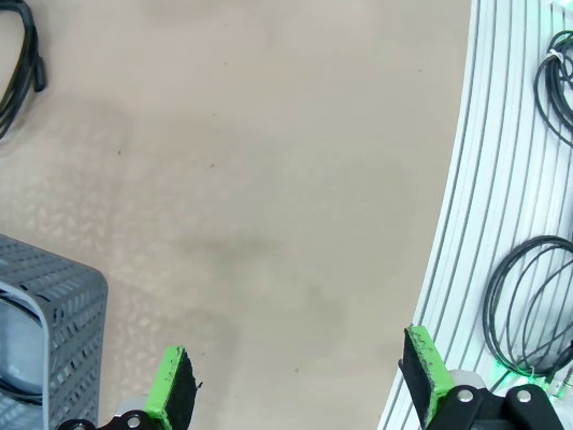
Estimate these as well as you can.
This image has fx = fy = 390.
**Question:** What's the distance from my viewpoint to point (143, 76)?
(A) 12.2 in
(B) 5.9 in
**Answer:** A

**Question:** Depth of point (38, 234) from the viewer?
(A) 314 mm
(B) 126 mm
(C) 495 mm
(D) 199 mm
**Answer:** A

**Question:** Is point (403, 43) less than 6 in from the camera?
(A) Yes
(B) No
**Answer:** B

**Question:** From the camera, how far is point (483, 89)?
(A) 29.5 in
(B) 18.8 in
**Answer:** B

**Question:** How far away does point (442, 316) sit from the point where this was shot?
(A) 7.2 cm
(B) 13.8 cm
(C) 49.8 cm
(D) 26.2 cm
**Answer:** C

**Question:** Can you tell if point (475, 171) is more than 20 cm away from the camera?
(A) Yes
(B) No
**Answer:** A

